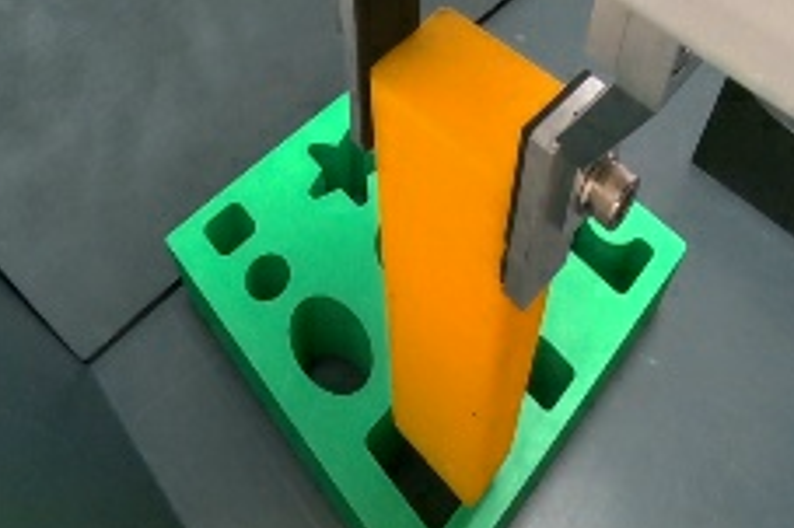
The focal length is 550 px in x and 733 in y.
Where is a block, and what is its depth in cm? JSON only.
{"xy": [452, 103], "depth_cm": 13.5}
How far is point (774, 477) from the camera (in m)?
0.325
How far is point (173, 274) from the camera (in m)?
0.378
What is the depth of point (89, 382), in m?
0.336
